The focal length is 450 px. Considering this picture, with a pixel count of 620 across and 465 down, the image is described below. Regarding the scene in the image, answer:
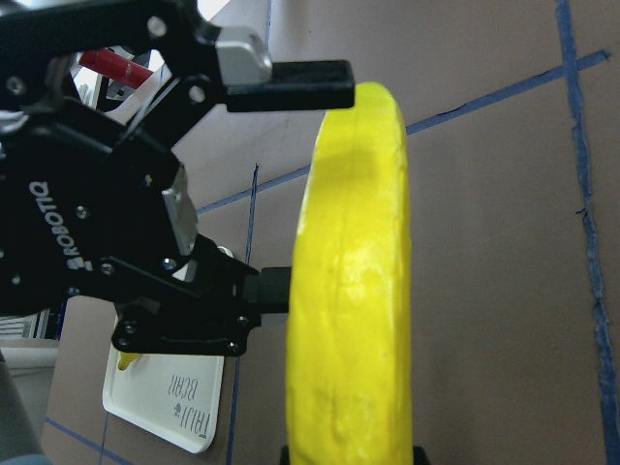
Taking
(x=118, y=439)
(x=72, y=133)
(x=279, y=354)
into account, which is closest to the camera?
(x=72, y=133)

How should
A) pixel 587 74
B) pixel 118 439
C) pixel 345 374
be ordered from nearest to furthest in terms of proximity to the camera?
pixel 345 374
pixel 587 74
pixel 118 439

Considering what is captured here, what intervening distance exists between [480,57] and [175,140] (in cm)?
33.0

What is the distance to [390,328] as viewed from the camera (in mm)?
123

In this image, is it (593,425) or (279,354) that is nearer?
(593,425)

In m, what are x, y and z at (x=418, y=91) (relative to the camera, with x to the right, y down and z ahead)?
(0.104, -0.136, 0.437)

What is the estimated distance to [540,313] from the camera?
1.016ft

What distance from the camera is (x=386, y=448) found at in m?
0.114

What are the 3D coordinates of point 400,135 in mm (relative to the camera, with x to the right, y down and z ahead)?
(32, -34, 160)

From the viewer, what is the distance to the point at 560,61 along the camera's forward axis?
0.338 m

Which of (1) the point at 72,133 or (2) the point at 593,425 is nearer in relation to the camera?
(1) the point at 72,133

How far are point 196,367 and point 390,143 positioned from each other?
0.546 metres

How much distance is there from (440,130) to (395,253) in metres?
0.305

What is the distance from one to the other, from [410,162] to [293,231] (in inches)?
6.74

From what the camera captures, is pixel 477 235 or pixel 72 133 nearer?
pixel 72 133

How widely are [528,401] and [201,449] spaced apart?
1.354 ft

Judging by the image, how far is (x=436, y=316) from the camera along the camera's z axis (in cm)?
36.8

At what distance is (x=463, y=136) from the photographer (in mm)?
387

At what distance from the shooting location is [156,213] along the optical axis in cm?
17.2

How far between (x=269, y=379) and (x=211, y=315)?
12.57 inches

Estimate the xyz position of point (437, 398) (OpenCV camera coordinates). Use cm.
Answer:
(9.9, 13.2, 35.1)

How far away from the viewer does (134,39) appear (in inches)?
5.14

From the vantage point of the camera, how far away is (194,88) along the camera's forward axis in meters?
0.142
